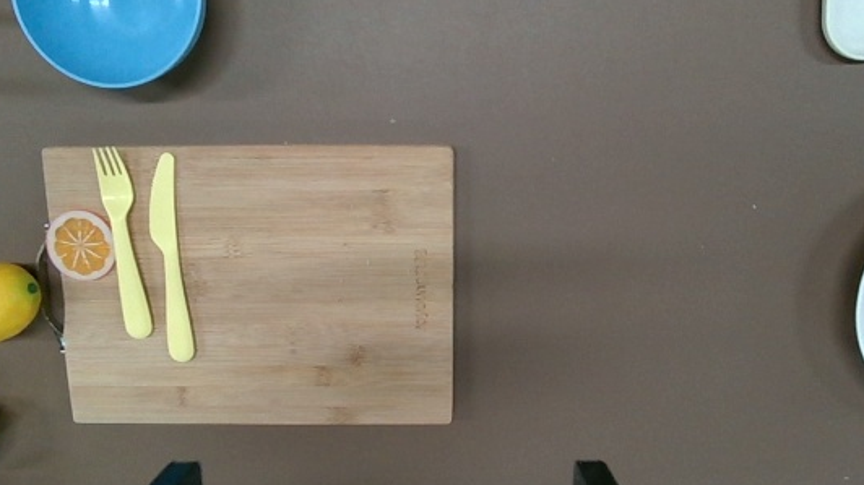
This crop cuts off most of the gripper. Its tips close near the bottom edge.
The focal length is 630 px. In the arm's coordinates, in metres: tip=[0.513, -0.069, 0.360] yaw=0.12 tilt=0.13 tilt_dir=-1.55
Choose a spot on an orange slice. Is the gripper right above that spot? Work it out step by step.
Orange slice: pixel (78, 239)
Going straight down, the gripper lands at: (421, 219)
Offset right in the picture: about -0.281 m
Offset up in the picture: about -0.010 m
Picture right, in the arm's axes = (cos(yaw), sin(yaw)) = (cos(0.12), sin(0.12)) = (0.993, 0.120)
Picture up, in the arm's axes = (-sin(yaw), cos(yaw)) = (-0.120, 0.993)
Move = offset right * picture right + offset up * picture up = -0.281 * (0.993, 0.120) + (-0.010) * (-0.120, 0.993) = (-0.278, -0.044) m
New position = tip + move = (0.513, -0.069) + (-0.278, -0.044) = (0.235, -0.113) m
Length of the move = sqrt((-0.278)^2 + (-0.044)^2) = 0.281 m
Lined up (within 0.02 m)? 0.281 >= 0.02, so no
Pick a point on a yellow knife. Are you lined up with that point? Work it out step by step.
Yellow knife: pixel (161, 197)
Going straight down, the gripper lands at: (421, 219)
Offset right in the picture: about -0.210 m
Offset up in the picture: about 0.022 m
Picture right, in the arm's axes = (cos(yaw), sin(yaw)) = (cos(0.12), sin(0.12)) = (0.993, 0.120)
Picture up, in the arm's axes = (-sin(yaw), cos(yaw)) = (-0.120, 0.993)
Move = offset right * picture right + offset up * picture up = -0.210 * (0.993, 0.120) + 0.022 * (-0.120, 0.993) = (-0.211, -0.003) m
New position = tip + move = (0.513, -0.069) + (-0.211, -0.003) = (0.302, -0.072) m
Length of the move = sqrt((-0.211)^2 + (-0.003)^2) = 0.211 m
Lined up (within 0.02 m)? 0.211 >= 0.02, so no
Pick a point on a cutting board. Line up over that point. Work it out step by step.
Cutting board: pixel (317, 247)
Going straight down, the gripper lands at: (421, 219)
Offset right in the picture: about -0.085 m
Offset up in the picture: about -0.022 m
Picture right, in the arm's axes = (cos(yaw), sin(yaw)) = (cos(0.12), sin(0.12)) = (0.993, 0.120)
Picture up, in the arm's axes = (-sin(yaw), cos(yaw)) = (-0.120, 0.993)
Move = offset right * picture right + offset up * picture up = -0.085 * (0.993, 0.120) + (-0.022) * (-0.120, 0.993) = (-0.082, -0.032) m
New position = tip + move = (0.513, -0.069) + (-0.082, -0.032) = (0.431, -0.101) m
Length of the move = sqrt((-0.082)^2 + (-0.032)^2) = 0.088 m
Lined up to begin with (within 0.02 m)? 0.088 >= 0.02, so no
